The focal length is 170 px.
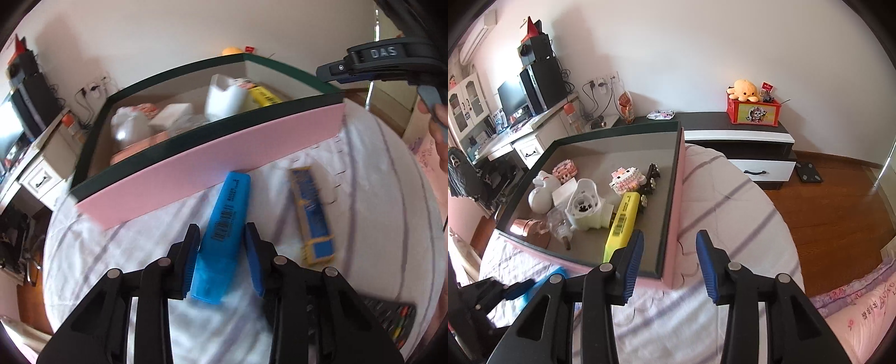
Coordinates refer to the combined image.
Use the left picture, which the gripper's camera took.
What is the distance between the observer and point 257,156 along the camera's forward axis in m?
0.14

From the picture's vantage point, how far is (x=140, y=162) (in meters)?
0.11

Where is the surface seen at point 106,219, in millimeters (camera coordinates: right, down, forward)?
(-102, 32, 130)

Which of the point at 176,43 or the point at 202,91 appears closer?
the point at 202,91

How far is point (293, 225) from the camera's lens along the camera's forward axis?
12.1cm

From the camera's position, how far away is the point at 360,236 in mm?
101

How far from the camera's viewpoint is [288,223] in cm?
12.3

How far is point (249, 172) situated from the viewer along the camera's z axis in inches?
6.21

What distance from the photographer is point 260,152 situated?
0.469ft

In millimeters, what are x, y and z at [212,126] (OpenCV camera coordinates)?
(-5, -39, 112)

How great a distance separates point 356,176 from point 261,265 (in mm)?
142

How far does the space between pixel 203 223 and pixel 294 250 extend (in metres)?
0.07

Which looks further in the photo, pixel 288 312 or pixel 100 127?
pixel 100 127

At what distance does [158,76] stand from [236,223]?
286mm

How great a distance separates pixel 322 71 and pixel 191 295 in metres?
0.24

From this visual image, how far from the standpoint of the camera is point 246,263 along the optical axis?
109 mm

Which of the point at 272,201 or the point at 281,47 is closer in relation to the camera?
the point at 272,201
